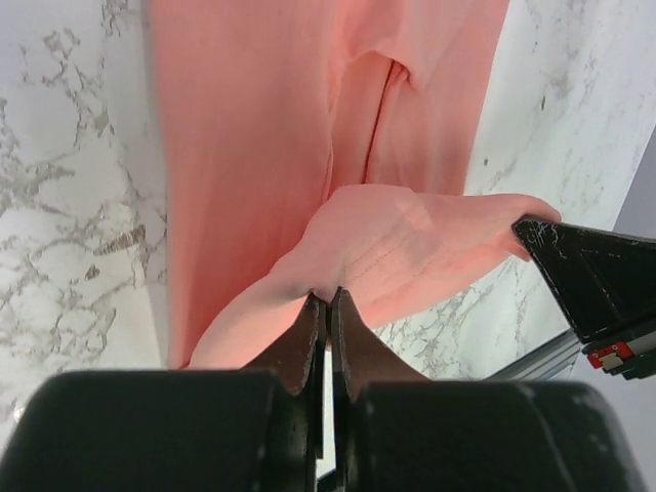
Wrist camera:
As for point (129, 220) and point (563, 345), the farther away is point (563, 345).
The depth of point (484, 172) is 34.8 cm.
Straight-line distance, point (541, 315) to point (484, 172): 31.0 cm.
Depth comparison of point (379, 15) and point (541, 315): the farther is point (541, 315).
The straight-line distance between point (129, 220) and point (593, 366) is 25.0 cm.
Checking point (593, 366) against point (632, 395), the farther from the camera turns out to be point (632, 395).
